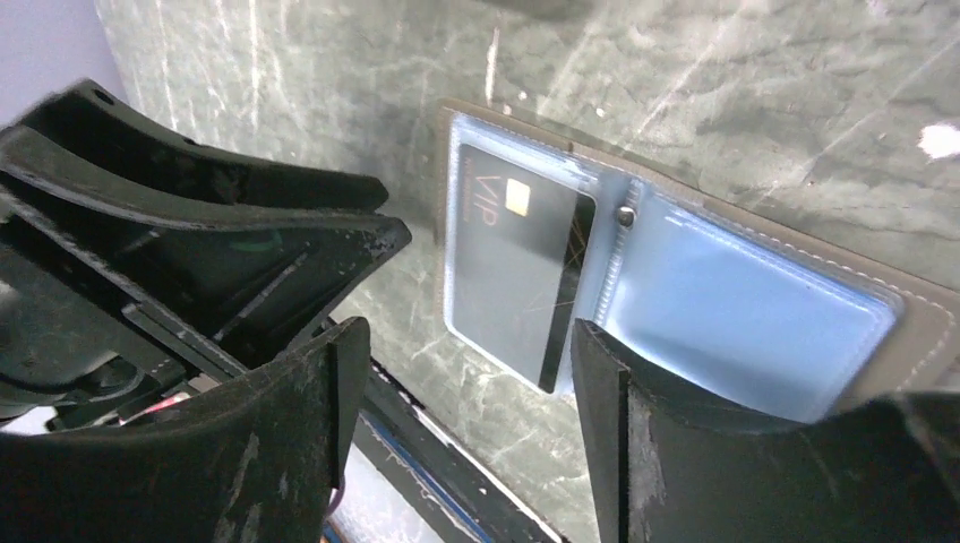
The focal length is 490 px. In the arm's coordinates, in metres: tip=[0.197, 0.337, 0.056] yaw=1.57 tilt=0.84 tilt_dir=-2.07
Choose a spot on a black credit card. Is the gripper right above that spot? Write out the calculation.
Black credit card: at (524, 220)
Going straight down, the gripper lands at: (537, 291)
Offset right in the image ≈ -0.006 m
Offset up in the image ≈ 0.025 m
Image right, in the arm's axes = (cos(yaw), sin(yaw)) = (cos(1.57), sin(1.57)) = (0.001, 1.000)
Image up, in the arm's axes = (-sin(yaw), cos(yaw)) = (-1.000, 0.001)
Move = offset right × image right + offset up × image up = -0.006 × (0.001, 1.000) + 0.025 × (-1.000, 0.001) = (-0.025, -0.006) m
Target = tip + move = (0.197, 0.337) + (-0.025, -0.006) = (0.172, 0.331) m
Length of the move = √((-0.025)² + (-0.006)²) = 0.026 m
Lined up (within 0.02 m)? 0.026 ≥ 0.02, so no
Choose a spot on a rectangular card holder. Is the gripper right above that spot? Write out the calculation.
Rectangular card holder: at (802, 328)
Going straight down, the gripper lands at: (537, 291)
Offset right in the image ≈ 0.076 m
Offset up in the image ≈ 0.021 m (measured in the arm's xy plane; from this camera angle, the point appears below the landing spot)
Image right, in the arm's axes = (cos(yaw), sin(yaw)) = (cos(1.57), sin(1.57)) = (0.001, 1.000)
Image up, in the arm's axes = (-sin(yaw), cos(yaw)) = (-1.000, 0.001)
Move = offset right × image right + offset up × image up = 0.076 × (0.001, 1.000) + 0.021 × (-1.000, 0.001) = (-0.021, 0.076) m
Target = tip + move = (0.197, 0.337) + (-0.021, 0.076) = (0.176, 0.413) m
Length of the move = √((-0.021)² + 0.076²) = 0.079 m
Lined up (within 0.02 m)? 0.079 ≥ 0.02, so no
